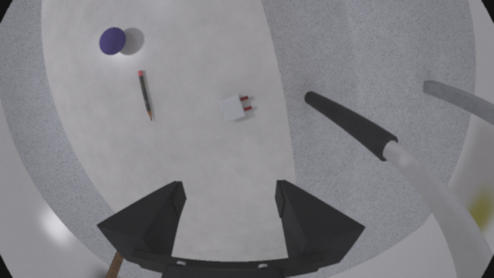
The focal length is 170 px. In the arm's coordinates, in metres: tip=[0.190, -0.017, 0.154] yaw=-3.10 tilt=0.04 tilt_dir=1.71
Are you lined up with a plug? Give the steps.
Plug: pixel (234, 107)
Where the gripper would land: (235, 107)
Gap right in the image ~ -0.003 m
Gap up in the image ~ 0.000 m
Image right, in the arm's axes = (cos(yaw), sin(yaw)) = (cos(-3.10), sin(-3.10)) = (-0.999, -0.042)
Image up, in the arm's axes = (-sin(yaw), cos(yaw)) = (0.042, -0.999)
Move = gap right * image right + gap up * image up = -0.003 * (-0.999, -0.042) + 0.000 * (0.042, -0.999) = (0.003, 0.000) m
Target = tip + move = (0.190, -0.017) + (0.003, 0.000) = (0.193, -0.017) m
Distance to move = sqrt(0.003**2 + 0.000**2) = 0.003 m
Lined up (within 0.02 m)? 0.003 < 0.02, so yes
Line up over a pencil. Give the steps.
Pencil: pixel (144, 93)
Where the gripper would land: (235, 107)
Gap right in the image ~ -0.196 m
Gap up in the image ~ 0.040 m
Image right, in the arm's axes = (cos(yaw), sin(yaw)) = (cos(-3.10), sin(-3.10)) = (-0.999, -0.042)
Image up, in the arm's axes = (-sin(yaw), cos(yaw)) = (0.042, -0.999)
Move = gap right * image right + gap up * image up = -0.196 * (-0.999, -0.042) + 0.040 * (0.042, -0.999) = (0.197, -0.032) m
Target = tip + move = (0.190, -0.017) + (0.197, -0.032) = (0.387, -0.049) m
Distance to move = sqrt(0.197**2 + (-0.032)**2) = 0.200 m
Lined up before the move (within 0.02 m)? 0.200 >= 0.02, so no
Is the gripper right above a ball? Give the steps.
Ball: pixel (112, 41)
Where the gripper would land: (235, 107)
Gap right in the image ~ -0.237 m
Gap up in the image ~ 0.163 m
Image right, in the arm's axes = (cos(yaw), sin(yaw)) = (cos(-3.10), sin(-3.10)) = (-0.999, -0.042)
Image up, in the arm's axes = (-sin(yaw), cos(yaw)) = (0.042, -0.999)
Move = gap right * image right + gap up * image up = -0.237 * (-0.999, -0.042) + 0.163 * (0.042, -0.999) = (0.244, -0.153) m
Target = tip + move = (0.190, -0.017) + (0.244, -0.153) = (0.434, -0.170) m
Distance to move = sqrt(0.244**2 + (-0.153)**2) = 0.288 m
Lined up (within 0.02 m)? 0.288 >= 0.02, so no
